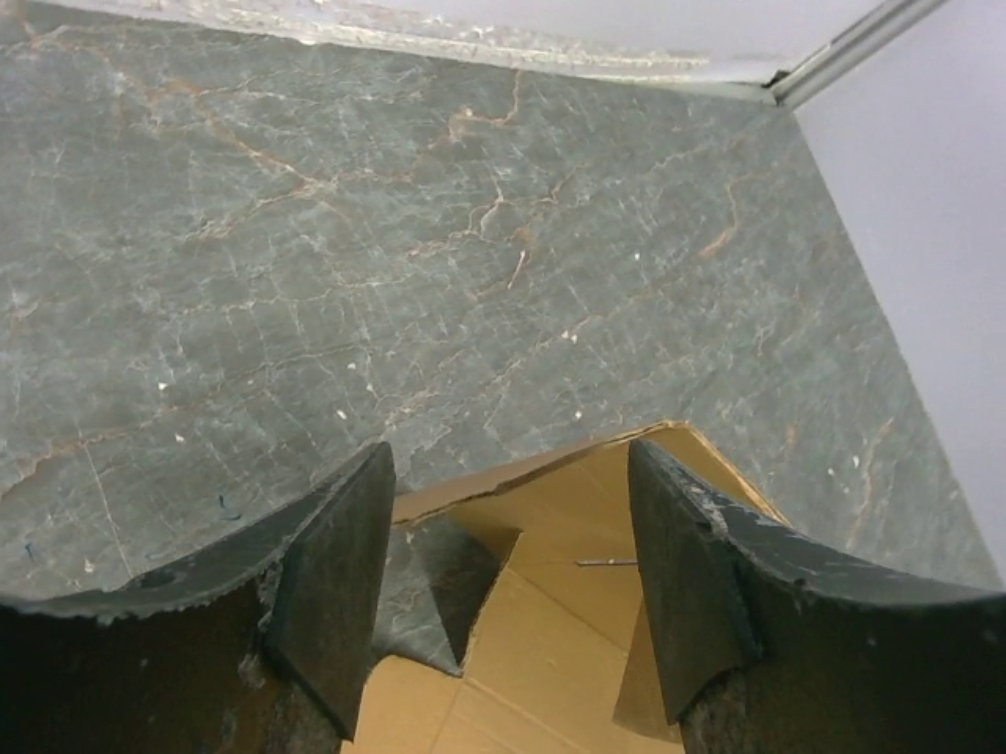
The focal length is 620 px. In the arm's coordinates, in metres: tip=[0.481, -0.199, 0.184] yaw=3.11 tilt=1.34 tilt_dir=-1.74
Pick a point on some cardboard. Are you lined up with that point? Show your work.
Cardboard: at (560, 668)
Where the gripper would land if it went straight down: (318, 546)
Offset right in the image ≈ 0.138 m
Offset up in the image ≈ -0.053 m
Image right, in the arm's axes = (cos(yaw), sin(yaw)) = (cos(3.11), sin(3.11)) = (-1.000, 0.032)
Image up, in the arm's axes = (-sin(yaw), cos(yaw)) = (-0.032, -1.000)
Move = offset right × image right + offset up × image up = 0.138 × (-1.000, 0.032) + (-0.053) × (-0.032, -1.000) = (-0.136, 0.057) m
Target = tip + move = (0.481, -0.199) + (-0.136, 0.057) = (0.345, -0.142) m
Length of the move = √((-0.136)² + 0.057²) = 0.147 m
Lined up (within 0.02 m)? 0.147 ≥ 0.02, so no
